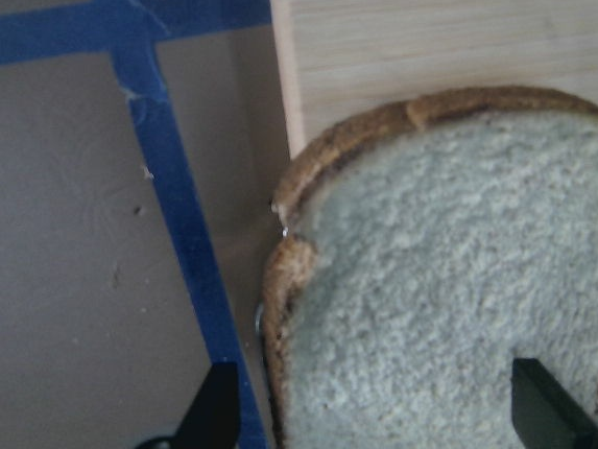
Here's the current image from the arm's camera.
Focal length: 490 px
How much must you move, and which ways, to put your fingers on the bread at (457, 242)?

The fingertips need to go 18mm right, 51mm up and 38mm back.

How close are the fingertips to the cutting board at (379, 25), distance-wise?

The fingertips are 110mm from the cutting board at (379, 25).

